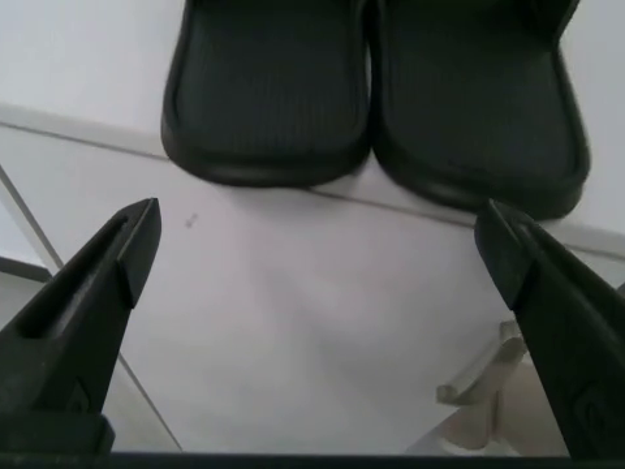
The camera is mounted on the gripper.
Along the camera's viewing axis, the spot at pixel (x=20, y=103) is 18 centimetres out.
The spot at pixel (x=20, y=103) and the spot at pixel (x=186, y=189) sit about 8 centimetres from each other.
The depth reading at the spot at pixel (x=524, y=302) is 11 centimetres.
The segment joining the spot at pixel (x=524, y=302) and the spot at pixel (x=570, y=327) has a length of 2 centimetres.
